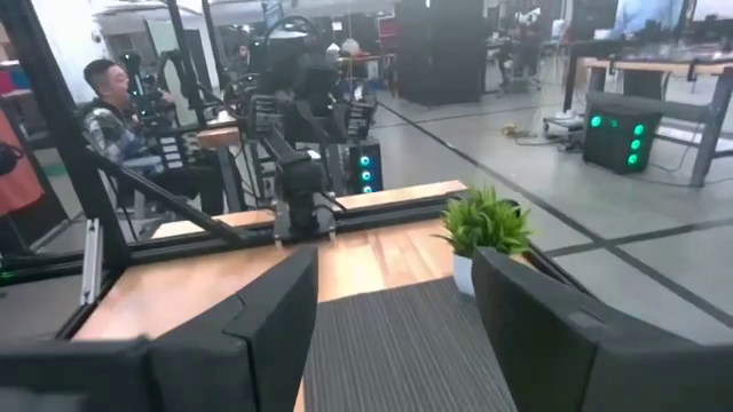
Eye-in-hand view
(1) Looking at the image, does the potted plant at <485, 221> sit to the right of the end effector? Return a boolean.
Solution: true
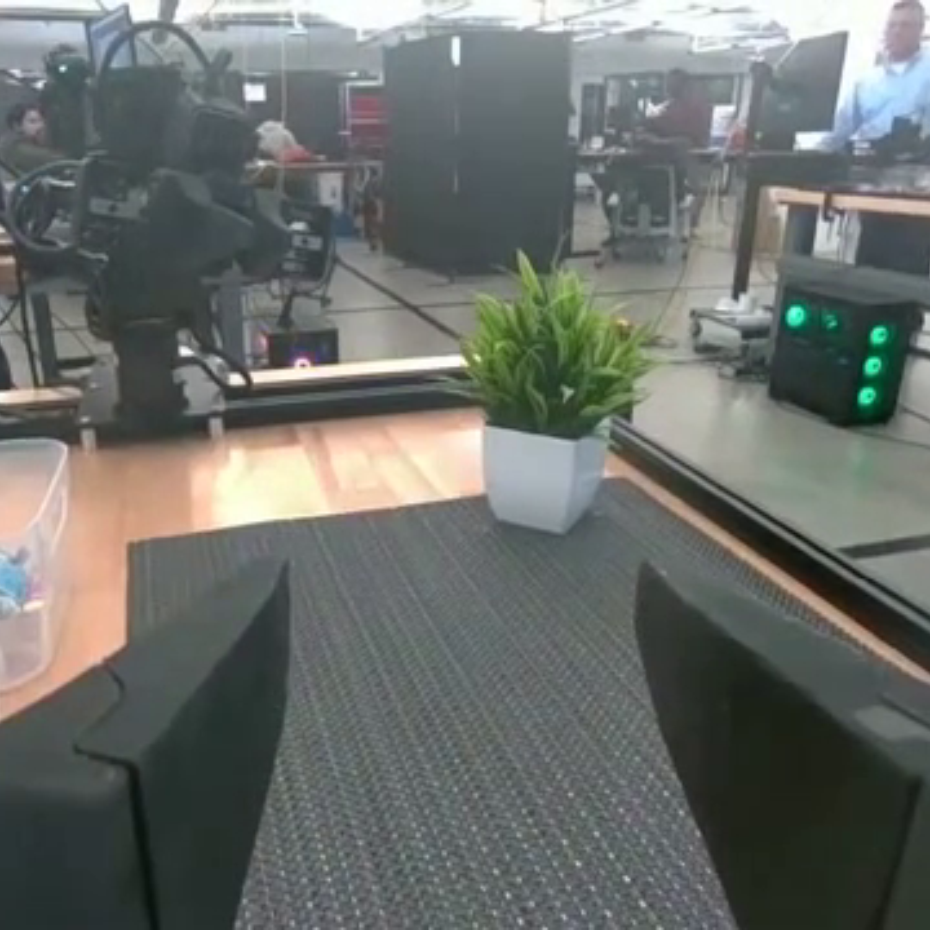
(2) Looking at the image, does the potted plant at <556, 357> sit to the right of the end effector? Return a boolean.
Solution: true
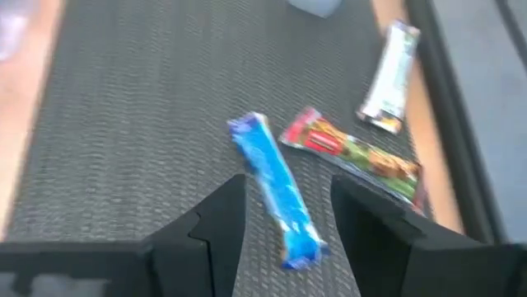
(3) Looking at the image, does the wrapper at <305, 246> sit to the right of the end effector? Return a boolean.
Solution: true
